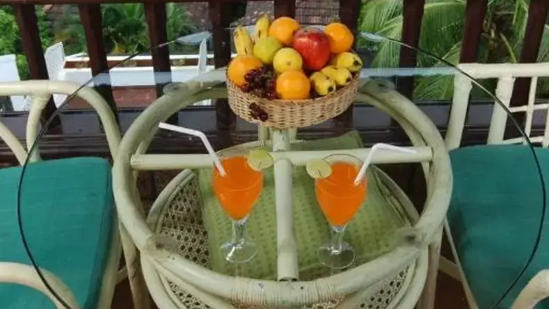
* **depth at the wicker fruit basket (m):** 1.3
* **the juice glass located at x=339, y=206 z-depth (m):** 1.3
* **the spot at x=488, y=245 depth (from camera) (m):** 1.4
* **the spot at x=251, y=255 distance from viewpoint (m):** 1.3
